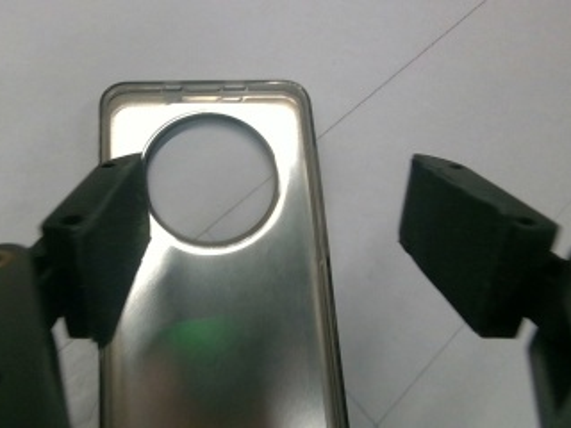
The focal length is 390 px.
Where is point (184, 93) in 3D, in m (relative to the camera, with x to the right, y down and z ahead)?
(-0.041, -0.049, 0.154)

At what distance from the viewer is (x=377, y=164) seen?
16.4cm

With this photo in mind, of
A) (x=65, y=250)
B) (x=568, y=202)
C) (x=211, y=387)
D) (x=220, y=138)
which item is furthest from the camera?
(x=568, y=202)

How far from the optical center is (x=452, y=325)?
15.5 centimetres

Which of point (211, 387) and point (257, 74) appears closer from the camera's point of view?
point (211, 387)

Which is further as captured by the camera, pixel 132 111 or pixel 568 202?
pixel 568 202

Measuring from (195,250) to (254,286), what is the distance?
0.03m

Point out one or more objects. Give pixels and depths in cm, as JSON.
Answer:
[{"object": "phone case", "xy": [218, 295], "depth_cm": 13.9}]

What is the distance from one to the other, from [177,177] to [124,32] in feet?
0.22

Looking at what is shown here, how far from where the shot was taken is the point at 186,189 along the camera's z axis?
146mm

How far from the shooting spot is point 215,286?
140 millimetres

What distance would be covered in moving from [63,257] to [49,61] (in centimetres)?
11.6

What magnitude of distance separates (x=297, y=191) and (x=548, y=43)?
148mm

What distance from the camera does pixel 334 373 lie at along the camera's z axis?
0.14 meters

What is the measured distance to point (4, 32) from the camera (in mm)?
146

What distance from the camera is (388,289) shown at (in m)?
0.15

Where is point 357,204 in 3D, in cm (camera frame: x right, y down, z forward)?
(2.8, -0.4, 15.8)

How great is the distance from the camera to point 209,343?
0.14 meters
